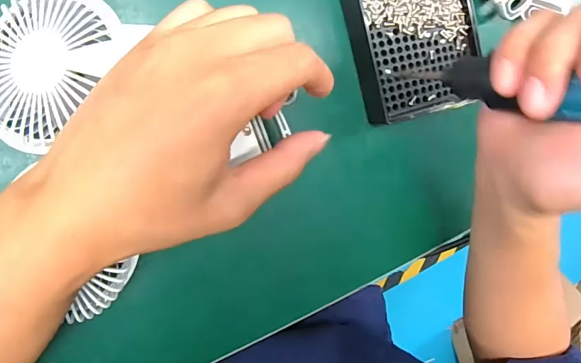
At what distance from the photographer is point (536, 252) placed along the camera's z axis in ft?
0.674

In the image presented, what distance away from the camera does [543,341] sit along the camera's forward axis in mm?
270

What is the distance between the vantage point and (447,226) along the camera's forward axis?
0.317 m

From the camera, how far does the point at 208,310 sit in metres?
0.268

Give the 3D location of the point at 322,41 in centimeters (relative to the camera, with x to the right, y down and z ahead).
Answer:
(1.8, -8.9, 26.5)

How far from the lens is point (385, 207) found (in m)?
0.296

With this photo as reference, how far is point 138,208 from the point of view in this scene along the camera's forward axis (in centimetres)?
15.5

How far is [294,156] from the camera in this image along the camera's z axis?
0.196m

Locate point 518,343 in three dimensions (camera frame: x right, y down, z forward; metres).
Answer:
(0.168, 0.119, 0.274)

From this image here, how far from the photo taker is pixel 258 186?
186mm

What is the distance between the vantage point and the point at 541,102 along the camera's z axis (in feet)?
0.459
